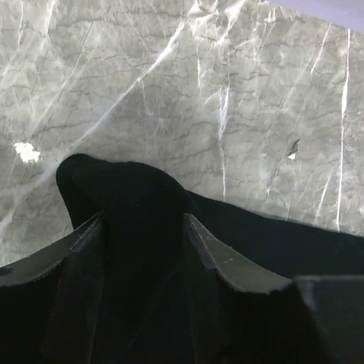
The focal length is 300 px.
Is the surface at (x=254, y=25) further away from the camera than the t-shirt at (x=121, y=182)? yes
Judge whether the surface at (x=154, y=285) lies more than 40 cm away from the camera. no
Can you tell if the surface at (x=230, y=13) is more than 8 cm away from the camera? yes
